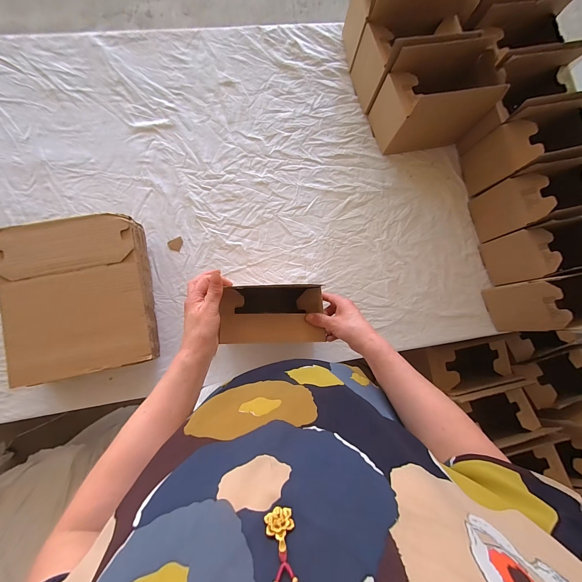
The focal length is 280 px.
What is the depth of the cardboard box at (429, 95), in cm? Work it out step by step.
Endpoints: (376, 95), (503, 95)
Actual size ≈ 28.6 cm
Size in pixels = 503 − 376 = 127 px
Distance = focal length × actual size / size in pixels = 280 × 28.6 / 127 = 63.1 cm
